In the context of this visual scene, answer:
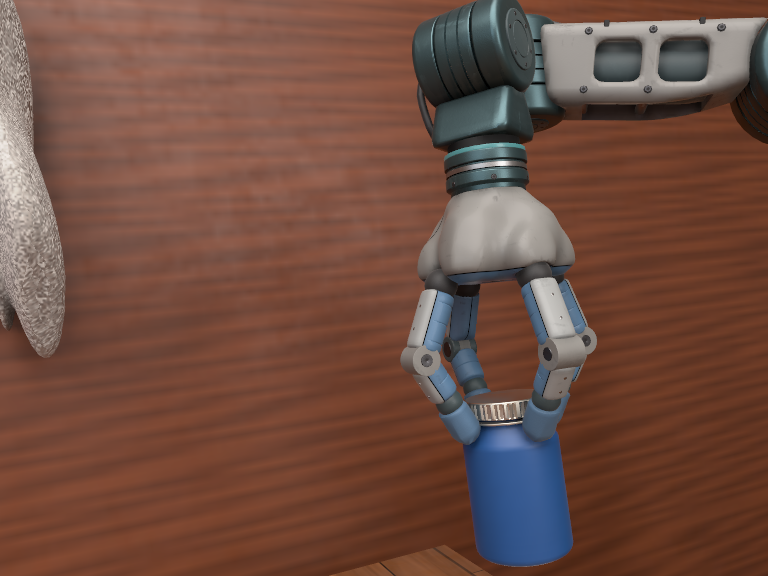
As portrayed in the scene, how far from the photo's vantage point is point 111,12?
95.7cm

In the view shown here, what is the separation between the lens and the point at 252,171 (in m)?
1.02

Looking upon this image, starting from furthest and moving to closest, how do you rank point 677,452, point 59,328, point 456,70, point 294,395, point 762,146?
1. point 762,146
2. point 677,452
3. point 294,395
4. point 59,328
5. point 456,70

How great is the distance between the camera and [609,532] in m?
1.24

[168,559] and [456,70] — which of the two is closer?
[456,70]

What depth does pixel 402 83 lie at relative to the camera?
1.13 meters

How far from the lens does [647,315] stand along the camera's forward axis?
1311mm

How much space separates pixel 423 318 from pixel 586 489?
3.102ft

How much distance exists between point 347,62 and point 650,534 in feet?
3.52

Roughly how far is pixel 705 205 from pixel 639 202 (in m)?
0.19

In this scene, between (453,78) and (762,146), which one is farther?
(762,146)

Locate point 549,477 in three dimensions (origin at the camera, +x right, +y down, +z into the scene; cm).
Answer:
(11.1, 12.7, 42.9)

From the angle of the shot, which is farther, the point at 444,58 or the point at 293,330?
the point at 293,330

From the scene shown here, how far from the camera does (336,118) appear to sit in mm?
1082

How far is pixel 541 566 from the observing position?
1175 millimetres

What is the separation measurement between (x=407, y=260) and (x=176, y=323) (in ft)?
1.30

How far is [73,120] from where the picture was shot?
927 mm

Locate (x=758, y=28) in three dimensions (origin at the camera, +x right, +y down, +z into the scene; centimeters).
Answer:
(26.4, -18.3, 45.1)

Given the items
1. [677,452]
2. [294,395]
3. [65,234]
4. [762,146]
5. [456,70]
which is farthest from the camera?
[762,146]

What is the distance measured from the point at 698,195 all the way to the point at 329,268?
85.7 centimetres

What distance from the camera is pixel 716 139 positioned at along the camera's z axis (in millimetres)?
1421

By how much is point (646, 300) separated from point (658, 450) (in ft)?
1.00

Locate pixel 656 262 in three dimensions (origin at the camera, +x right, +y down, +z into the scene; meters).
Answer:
(0.566, -0.053, 1.330)
